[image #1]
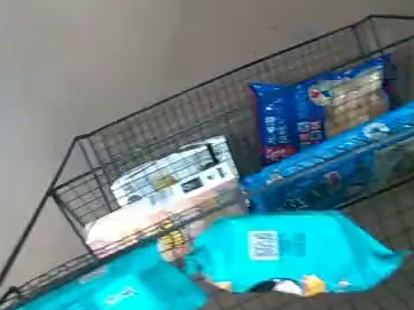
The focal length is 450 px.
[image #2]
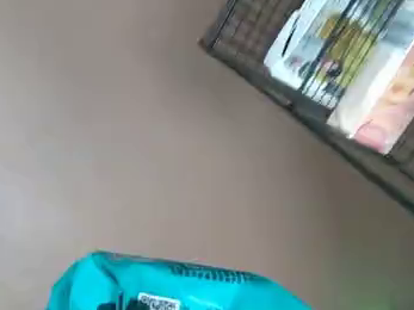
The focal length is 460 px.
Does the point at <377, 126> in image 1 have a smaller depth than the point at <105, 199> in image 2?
yes
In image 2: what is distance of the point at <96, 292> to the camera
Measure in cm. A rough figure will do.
about 16 centimetres
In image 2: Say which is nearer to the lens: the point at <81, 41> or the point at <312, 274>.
the point at <81, 41>
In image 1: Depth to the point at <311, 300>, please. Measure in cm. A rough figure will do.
about 64 centimetres
